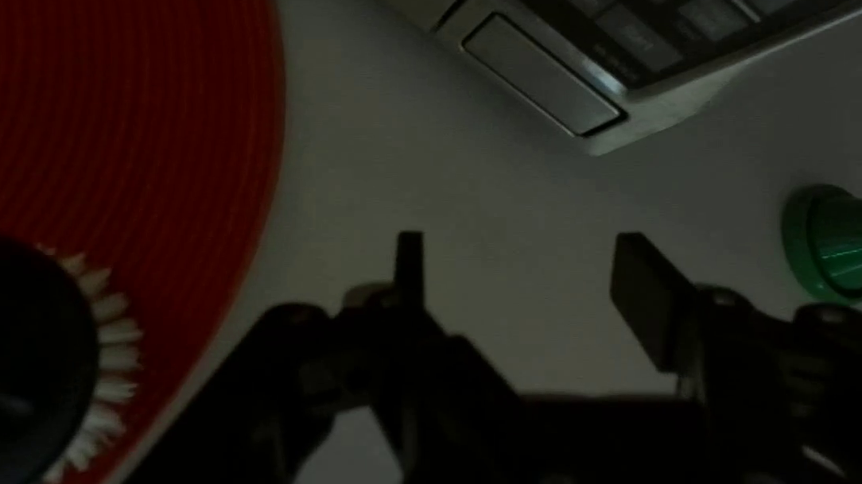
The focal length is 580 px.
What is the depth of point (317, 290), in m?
0.22
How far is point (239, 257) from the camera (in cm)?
20.4
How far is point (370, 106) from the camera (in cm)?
24.2
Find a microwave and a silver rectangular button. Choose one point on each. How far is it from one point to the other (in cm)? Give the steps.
Microwave: at (613, 9), depth ≈ 18.2 cm
Silver rectangular button: at (500, 45), depth ≈ 21.8 cm
Gap across the image ≈ 3.0 cm
Depth gap = 21.8 - 18.2 = 3.6 cm
Distance = sqrt(gap across the image^2 + depth gap^2) = sqrt(3.0^2 + 3.6^2) = 4.7 cm
